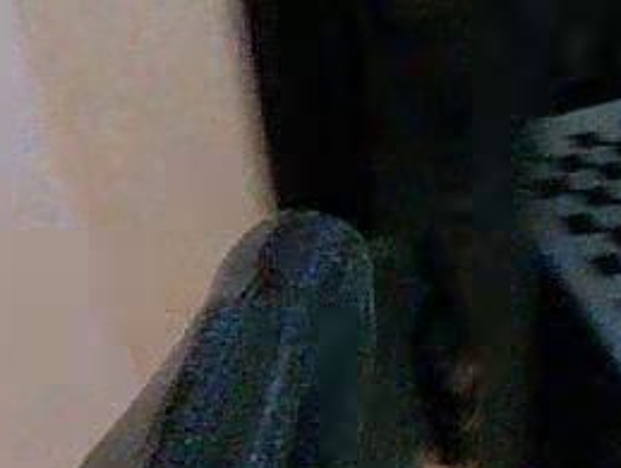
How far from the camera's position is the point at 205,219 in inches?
20.95

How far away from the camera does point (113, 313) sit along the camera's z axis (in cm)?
57.3

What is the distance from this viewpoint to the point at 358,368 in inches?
3.86

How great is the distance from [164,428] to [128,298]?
50.4 centimetres

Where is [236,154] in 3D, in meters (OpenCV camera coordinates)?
(-0.036, -0.041, 0.507)

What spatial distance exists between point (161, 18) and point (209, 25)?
0.021 metres

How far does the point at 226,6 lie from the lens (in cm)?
45.2

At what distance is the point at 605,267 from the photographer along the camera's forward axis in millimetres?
836

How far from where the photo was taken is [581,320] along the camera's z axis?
2.604 feet

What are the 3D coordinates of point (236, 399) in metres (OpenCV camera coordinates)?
(-0.005, 0.011, 0.070)

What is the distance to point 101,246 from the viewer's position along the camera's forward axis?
54.0 centimetres

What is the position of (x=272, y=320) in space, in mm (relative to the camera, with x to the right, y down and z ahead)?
(-3, 7, 77)

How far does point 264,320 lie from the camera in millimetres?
77

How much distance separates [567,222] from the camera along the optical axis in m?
0.888
